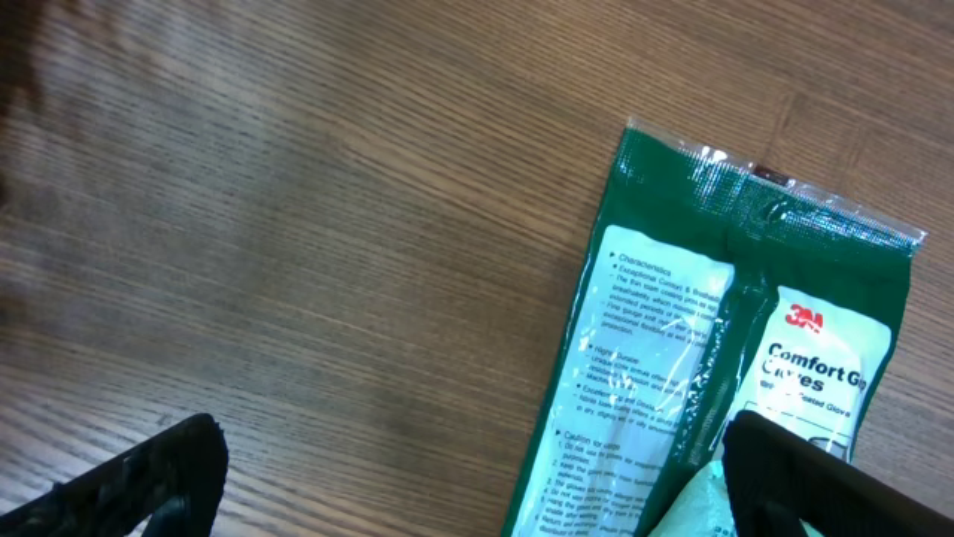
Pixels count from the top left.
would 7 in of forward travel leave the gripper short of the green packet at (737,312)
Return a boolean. false
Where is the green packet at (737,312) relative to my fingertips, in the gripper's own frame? right by 3.9 in; down by 0.9 in; forward by 3.4 in
